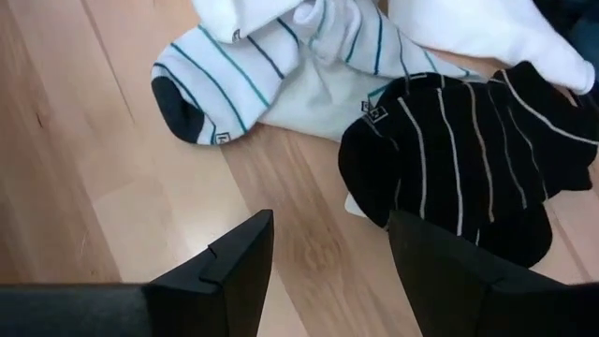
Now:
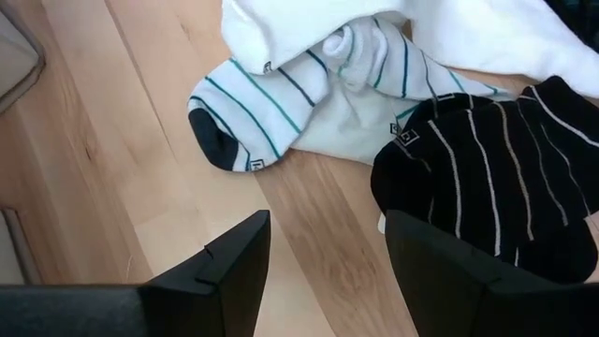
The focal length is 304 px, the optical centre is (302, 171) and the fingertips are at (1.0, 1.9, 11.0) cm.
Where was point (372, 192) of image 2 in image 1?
[340, 171]
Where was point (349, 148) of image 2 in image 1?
[318, 124]
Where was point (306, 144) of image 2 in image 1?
[274, 118]
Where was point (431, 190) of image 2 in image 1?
[399, 170]
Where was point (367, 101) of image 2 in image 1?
[339, 76]
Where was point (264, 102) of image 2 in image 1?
[232, 72]
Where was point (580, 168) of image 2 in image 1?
[542, 153]
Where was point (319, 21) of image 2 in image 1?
out of view
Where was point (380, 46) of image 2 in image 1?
[353, 18]
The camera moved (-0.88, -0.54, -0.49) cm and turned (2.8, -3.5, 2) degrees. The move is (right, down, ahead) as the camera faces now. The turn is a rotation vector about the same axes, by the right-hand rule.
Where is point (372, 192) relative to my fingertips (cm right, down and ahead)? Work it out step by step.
Same point in image 1: (340, 171)
Lens distortion: small
With the camera's turn undone = (340, 171) rotated by (-2.8, 3.5, -2) degrees = (359, 184)
Shift in x = 359 - 372 = -13 px
Pixels from centre = 359 - 302 = 57 px
Depth = (focal length * move right - pixels from centre * move ahead) / shift = (304 * (-0.88) - 57 * (-0.49)) / (-13) = (-267.52 - (-27.93)) / (-13) = -239.59 / (-13) = 18.4 cm
Right of the camera = (x - centre x) * depth / focal length = (372 - 302) * 18.4 / 304 = 4.2 cm
Down from the camera = (y - centre y) * depth / focal length = (192 - 171) * 18.4 / 304 = 1.3 cm
Offset = (right, down, depth) - fingertips = (4.2, 1.3, 18.4) - (1.0, 1.9, 11.0) = (3.2, -0.6, 7.4) cm
Is that point where the fingertips would close? no
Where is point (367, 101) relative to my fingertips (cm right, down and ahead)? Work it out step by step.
Same point in image 1: (339, 76)
Lens distortion: small
With the camera's turn undone = (339, 76) rotated by (-2.8, 3.5, -2) degrees = (354, 90)
Shift in x = 354 - 367 = -13 px
Pixels from centre = 354 - 302 = 52 px
Depth = (focal length * move right - pixels from centre * move ahead) / shift = (304 * (-0.88) - 52 * (-0.49)) / (-13) = (-267.52 - (-25.48)) / (-13) = -242.04 / (-13) = 18.6 cm
Right of the camera = (x - centre x) * depth / focal length = (367 - 302) * 18.6 / 304 = 4.0 cm
Down from the camera = (y - centre y) * depth / focal length = (101 - 171) * 18.6 / 304 = -4.3 cm
Offset = (right, down, depth) - fingertips = (4.0, -4.3, 18.6) - (1.0, 1.9, 11.0) = (3.0, -6.2, 7.6) cm
Is that point where the fingertips would close? no
